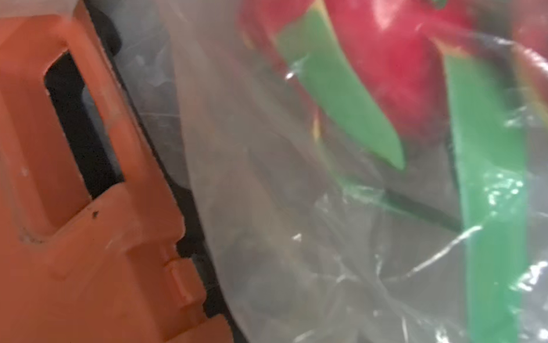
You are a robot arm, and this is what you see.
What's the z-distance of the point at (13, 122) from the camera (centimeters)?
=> Around 20.9 cm.
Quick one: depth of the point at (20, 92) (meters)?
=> Around 0.222 m.
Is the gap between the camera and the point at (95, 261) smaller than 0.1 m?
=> No.
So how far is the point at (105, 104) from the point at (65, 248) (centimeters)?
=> Around 6.5 cm.
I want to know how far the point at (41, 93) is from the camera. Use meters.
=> Around 0.231 m.
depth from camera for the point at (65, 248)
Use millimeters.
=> Around 180 mm.
